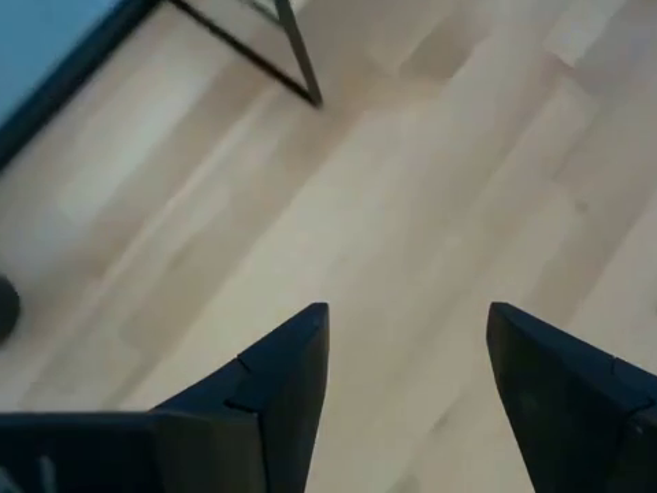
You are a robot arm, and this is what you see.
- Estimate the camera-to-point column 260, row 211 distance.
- Approx. 17.2 in.
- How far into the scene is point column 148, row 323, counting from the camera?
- Approx. 16.9 in.
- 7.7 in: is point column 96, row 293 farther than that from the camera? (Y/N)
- Y.
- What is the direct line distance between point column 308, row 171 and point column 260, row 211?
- Approx. 2.4 in.
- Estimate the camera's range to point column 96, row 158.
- Approx. 17.9 in.
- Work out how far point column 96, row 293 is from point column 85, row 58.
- Approx. 9.1 in.
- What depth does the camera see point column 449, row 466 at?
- Approx. 15.3 in.
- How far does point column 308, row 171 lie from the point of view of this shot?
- Approx. 17.3 in.
